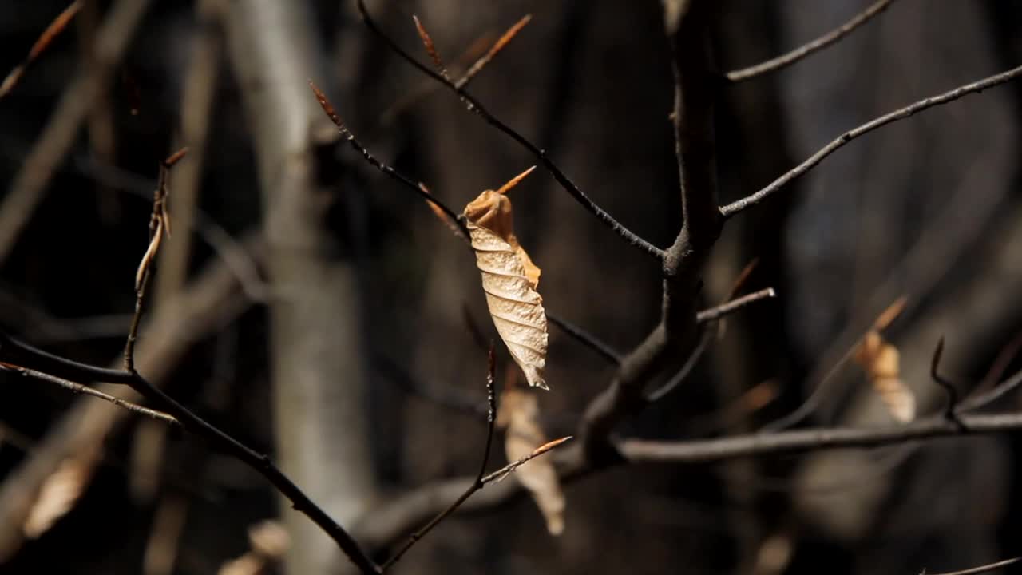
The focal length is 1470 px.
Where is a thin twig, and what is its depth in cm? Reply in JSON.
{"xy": [150, 251], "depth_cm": 44.4}
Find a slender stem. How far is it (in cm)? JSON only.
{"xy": [478, 476], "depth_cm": 46.3}
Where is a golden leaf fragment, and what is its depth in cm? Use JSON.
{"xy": [510, 280], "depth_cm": 44.5}
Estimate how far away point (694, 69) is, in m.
0.415
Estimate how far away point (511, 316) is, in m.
0.438
